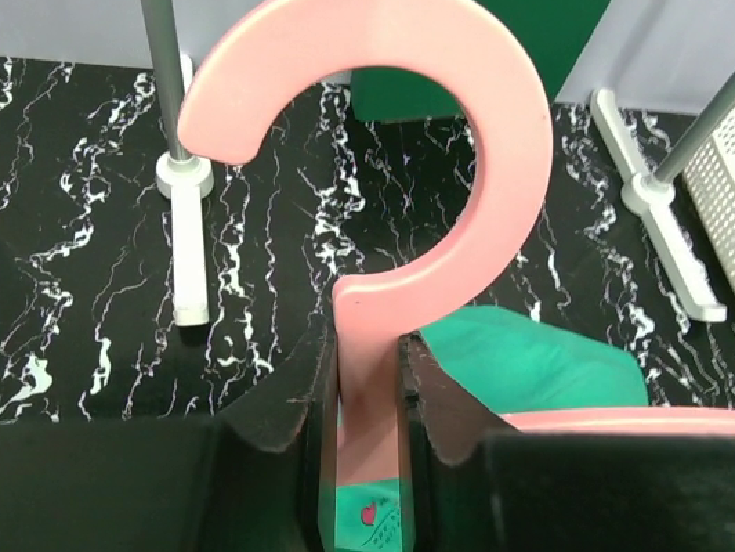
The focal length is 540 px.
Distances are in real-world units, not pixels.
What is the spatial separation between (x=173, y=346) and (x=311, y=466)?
1.469 ft

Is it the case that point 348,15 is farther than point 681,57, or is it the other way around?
point 681,57

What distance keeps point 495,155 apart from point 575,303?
20.62 inches

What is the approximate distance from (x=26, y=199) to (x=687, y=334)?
0.72m

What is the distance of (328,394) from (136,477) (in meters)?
0.08

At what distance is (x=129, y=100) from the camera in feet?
2.14

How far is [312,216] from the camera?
23.62 inches

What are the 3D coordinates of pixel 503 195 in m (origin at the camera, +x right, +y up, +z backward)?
(0.030, 0.017, -0.116)

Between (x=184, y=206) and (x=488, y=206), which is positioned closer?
(x=488, y=206)

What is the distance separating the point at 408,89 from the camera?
2.160 ft

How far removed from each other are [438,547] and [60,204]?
60.7 centimetres

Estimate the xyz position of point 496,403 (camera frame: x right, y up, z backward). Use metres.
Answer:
(0.107, -0.105, -0.445)

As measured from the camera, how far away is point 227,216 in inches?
22.97

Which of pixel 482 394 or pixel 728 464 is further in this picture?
pixel 482 394

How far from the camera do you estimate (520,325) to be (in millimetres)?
504

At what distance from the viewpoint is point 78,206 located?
56.3 centimetres

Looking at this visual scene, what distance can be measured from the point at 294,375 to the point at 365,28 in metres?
0.07

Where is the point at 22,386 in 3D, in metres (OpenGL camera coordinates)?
(-0.294, -0.094, -0.463)

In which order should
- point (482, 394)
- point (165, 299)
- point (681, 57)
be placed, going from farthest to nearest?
point (681, 57), point (165, 299), point (482, 394)

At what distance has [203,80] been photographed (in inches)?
3.78

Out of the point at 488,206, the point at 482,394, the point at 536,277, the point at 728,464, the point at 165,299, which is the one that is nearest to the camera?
the point at 728,464

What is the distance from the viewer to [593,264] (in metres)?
0.62

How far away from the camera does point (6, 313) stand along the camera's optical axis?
49.3 cm
